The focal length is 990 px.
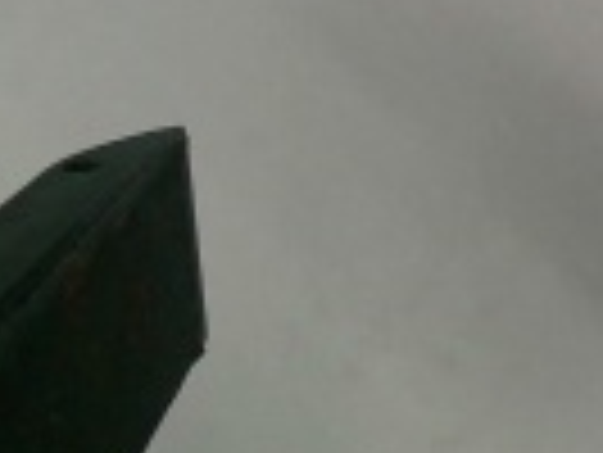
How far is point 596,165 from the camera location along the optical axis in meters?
0.154

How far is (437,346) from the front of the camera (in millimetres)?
169

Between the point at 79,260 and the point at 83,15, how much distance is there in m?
0.109

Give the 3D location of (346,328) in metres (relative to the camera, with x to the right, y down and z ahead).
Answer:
(0.009, 0.017, 0.174)

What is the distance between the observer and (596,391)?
16.1 centimetres

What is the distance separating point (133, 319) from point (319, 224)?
0.085 meters

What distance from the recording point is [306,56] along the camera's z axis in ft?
0.549

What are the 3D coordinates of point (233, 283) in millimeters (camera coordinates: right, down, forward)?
(-11, 9, 179)

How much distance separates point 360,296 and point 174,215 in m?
0.079

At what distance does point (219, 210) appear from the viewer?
0.582ft

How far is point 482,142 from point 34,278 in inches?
3.87

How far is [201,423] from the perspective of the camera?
0.186 meters

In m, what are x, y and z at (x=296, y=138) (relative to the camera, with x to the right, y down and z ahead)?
(0.000, -0.015, 0.170)

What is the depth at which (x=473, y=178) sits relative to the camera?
0.161 m

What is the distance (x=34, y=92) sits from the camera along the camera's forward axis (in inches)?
7.28

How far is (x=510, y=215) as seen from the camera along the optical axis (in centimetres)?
16.0
